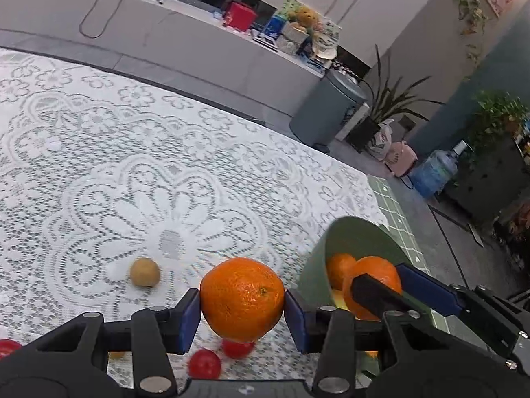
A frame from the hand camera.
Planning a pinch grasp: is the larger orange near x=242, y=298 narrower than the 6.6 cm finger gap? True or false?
true

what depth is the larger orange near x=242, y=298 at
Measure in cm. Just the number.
13.6

